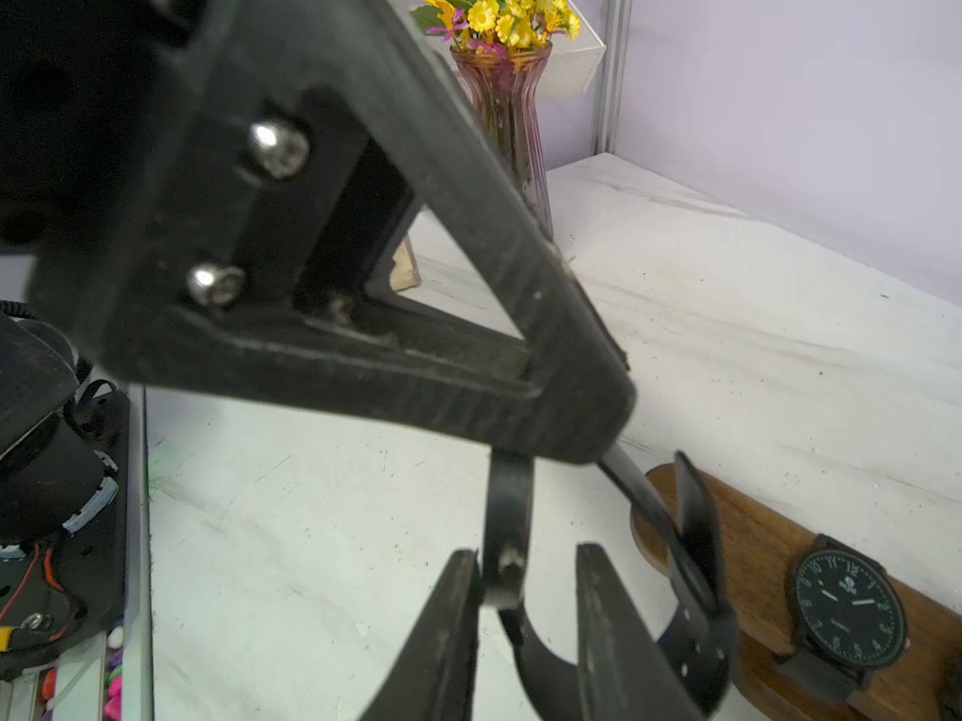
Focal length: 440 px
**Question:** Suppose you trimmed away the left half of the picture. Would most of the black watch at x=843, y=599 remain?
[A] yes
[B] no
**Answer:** [A] yes

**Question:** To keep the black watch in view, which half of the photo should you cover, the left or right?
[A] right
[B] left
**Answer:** [B] left

